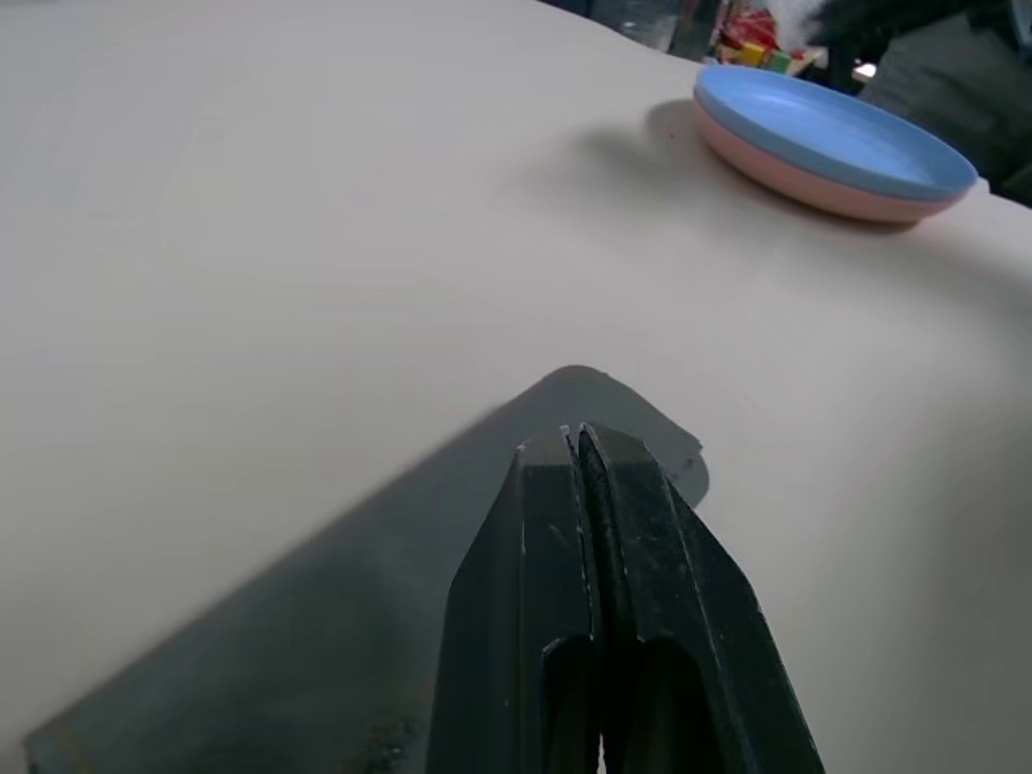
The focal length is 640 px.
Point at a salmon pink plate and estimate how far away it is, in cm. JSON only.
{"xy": [807, 176], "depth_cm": 34.6}
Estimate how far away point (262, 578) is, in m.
0.142
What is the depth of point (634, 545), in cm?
6.6
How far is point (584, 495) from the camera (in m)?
0.076
